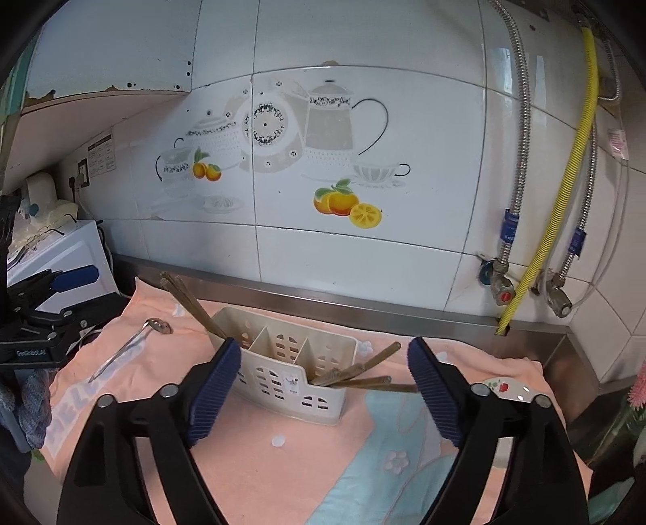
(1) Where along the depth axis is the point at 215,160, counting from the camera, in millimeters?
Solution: 350 millimeters
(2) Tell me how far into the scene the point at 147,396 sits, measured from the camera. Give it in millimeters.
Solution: 319 millimeters
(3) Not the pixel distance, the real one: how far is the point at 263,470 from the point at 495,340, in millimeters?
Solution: 429 millimeters
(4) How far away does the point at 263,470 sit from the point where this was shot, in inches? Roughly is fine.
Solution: 10 inches
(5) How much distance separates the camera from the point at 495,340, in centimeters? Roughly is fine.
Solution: 36 centimeters
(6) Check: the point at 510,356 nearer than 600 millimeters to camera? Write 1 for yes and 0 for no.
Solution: 1
